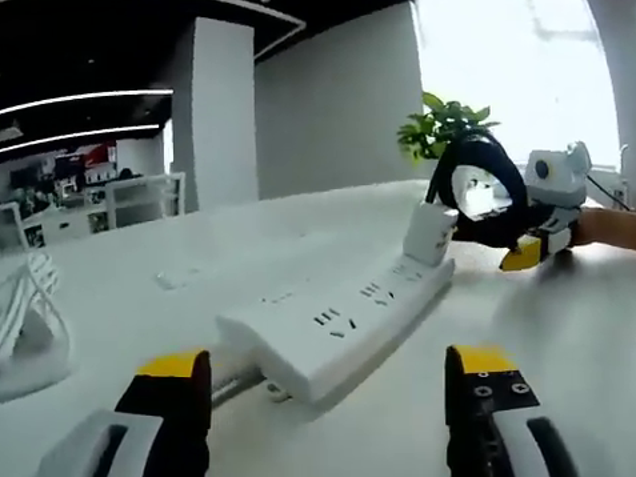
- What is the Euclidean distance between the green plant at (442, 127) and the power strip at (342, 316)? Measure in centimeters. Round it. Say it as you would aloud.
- Eighty-six centimetres
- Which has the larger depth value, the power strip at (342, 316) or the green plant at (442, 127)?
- The green plant
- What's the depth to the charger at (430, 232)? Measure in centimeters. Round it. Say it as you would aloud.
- Twenty-three centimetres
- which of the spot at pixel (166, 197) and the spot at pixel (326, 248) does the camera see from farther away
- The spot at pixel (166, 197)
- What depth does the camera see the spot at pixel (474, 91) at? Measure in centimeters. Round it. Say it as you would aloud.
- One hundred eighty-four centimetres
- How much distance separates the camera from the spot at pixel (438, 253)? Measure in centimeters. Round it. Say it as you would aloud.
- Twenty-three centimetres
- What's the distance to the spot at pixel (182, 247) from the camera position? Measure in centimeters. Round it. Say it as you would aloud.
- Forty-three centimetres
